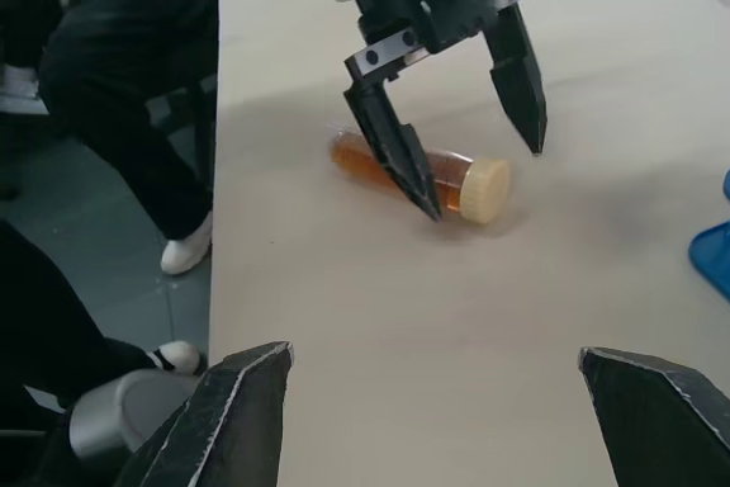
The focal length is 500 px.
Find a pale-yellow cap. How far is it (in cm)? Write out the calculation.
Location: (486, 187)
Edge pixels: (477, 222), (493, 160)
Span in the image = √((493 − 477)² + (222 − 160)²) = 64 px
Actual span ≈ 3.0 cm
Distance from the camera = focal length × actual span / span in the image = 500 × 3.0 / 64 = 23.4 cm
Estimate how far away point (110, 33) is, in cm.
91.2
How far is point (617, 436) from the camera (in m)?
0.088
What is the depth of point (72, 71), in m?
0.905
